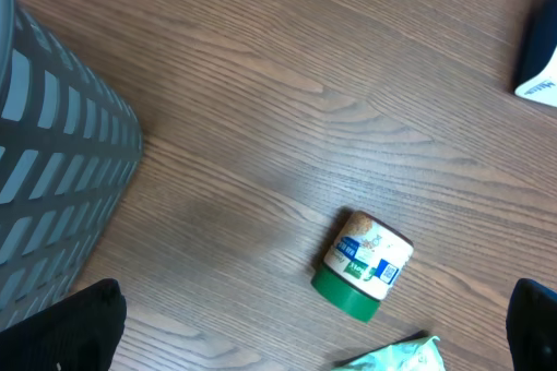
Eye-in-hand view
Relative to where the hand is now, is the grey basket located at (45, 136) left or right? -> left
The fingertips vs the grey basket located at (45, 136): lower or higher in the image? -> lower
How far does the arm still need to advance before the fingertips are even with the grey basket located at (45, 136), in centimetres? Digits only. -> 7.4
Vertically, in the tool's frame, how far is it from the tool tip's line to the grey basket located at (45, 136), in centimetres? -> 2.0 up
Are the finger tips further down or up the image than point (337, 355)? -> up
